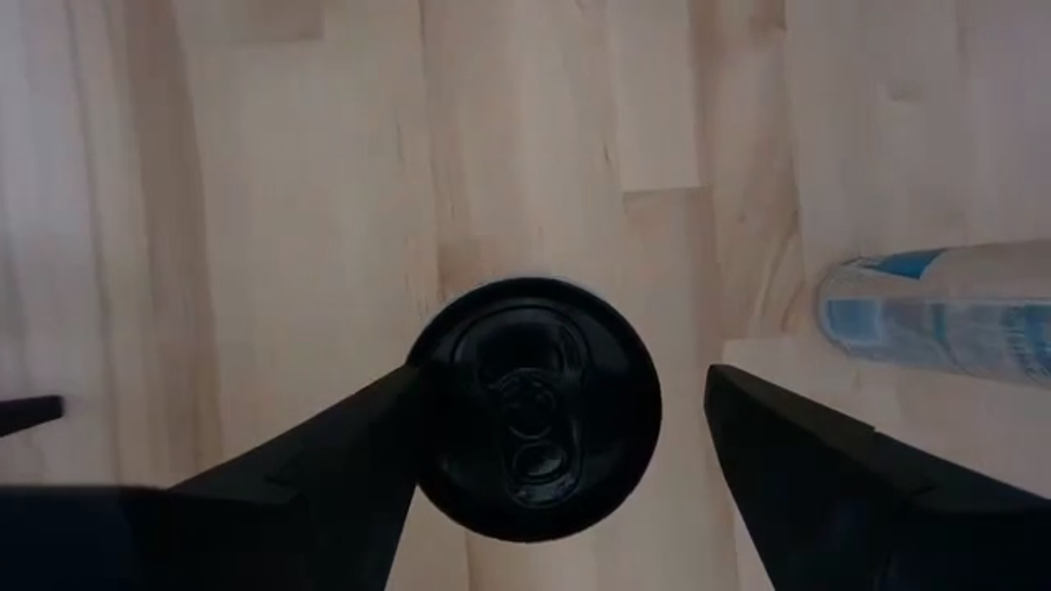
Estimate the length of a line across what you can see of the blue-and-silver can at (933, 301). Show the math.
Real size ≈ 4.8 cm
Edges: (933, 250), (933, 370)
Size in pixels = 370 − 250 = 120 px
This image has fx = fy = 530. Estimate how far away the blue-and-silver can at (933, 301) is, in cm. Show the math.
Depth = focal length × real size ÷ size in pixels = 530 × 4.8 ÷ 120 = 21.2 cm
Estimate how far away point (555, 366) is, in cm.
11.1
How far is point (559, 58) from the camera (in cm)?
26.1
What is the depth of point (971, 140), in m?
0.279
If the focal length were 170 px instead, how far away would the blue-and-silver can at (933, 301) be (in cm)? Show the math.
Depth = focal length × real size ÷ size in pixels = 170 × 4.8 ÷ 120 = 6.8 cm
